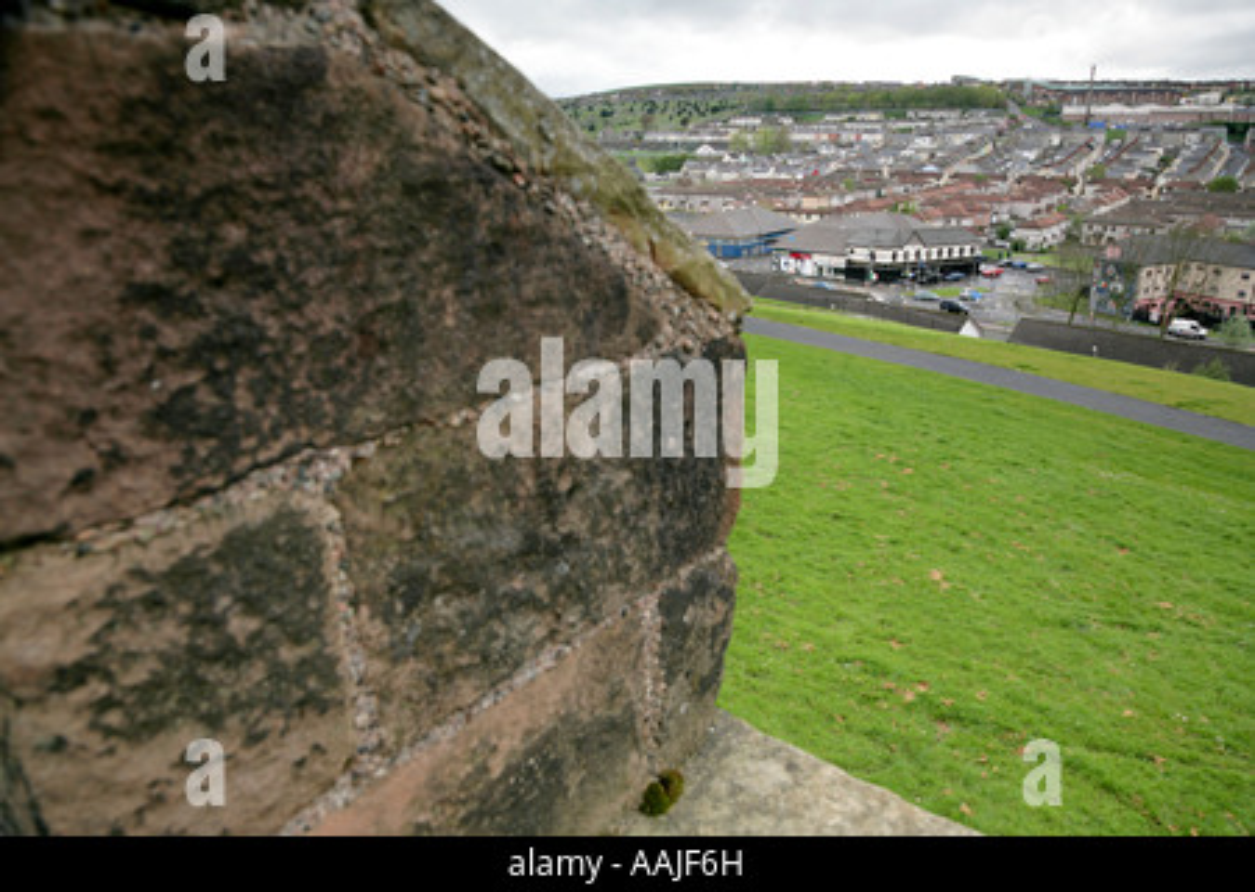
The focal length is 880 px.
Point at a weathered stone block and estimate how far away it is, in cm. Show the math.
Location: (503, 558)
Edges: (361, 611), (720, 480)
Size in pixels = √((720 - 361)² + (611 - 480)²) = 382 px
Actual size ≈ 42.0 cm
Depth = focal length · actual size / size in pixels = 880 · 42.0 / 382 = 96.8 cm
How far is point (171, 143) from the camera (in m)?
0.936
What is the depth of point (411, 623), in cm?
96.4
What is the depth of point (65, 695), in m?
0.940
